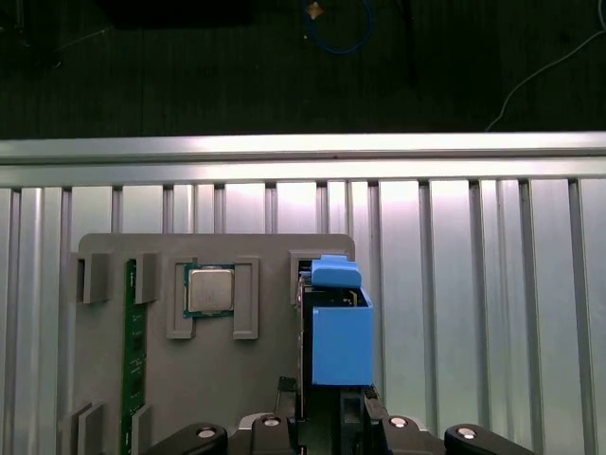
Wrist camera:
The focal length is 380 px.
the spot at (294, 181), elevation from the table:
0.0 cm
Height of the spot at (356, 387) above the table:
15.6 cm
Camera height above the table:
28.7 cm
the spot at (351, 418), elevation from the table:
16.0 cm
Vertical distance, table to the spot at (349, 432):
16.2 cm
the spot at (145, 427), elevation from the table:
1.9 cm
